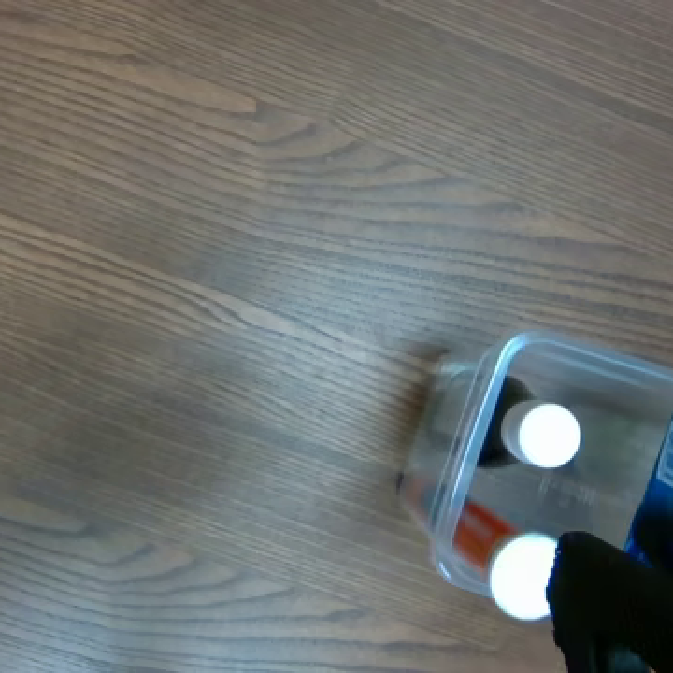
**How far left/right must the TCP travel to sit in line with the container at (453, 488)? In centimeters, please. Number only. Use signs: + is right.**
+9.5

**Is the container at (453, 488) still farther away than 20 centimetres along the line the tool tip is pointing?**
No.

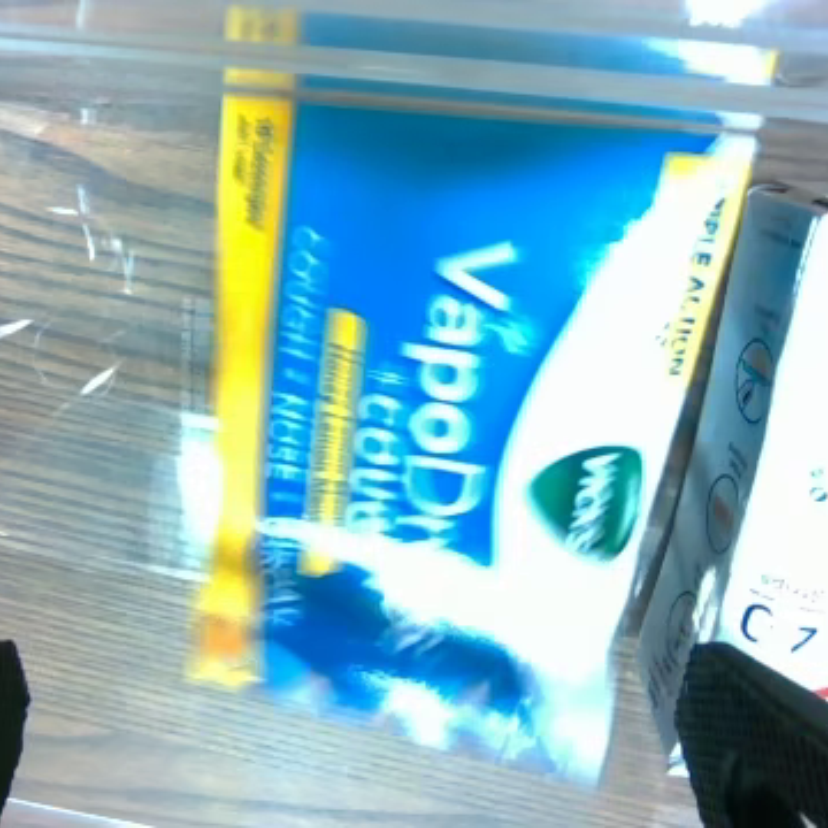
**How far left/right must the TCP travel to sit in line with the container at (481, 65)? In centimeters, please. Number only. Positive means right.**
+2.6

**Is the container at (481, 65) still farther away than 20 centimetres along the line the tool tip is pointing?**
No.

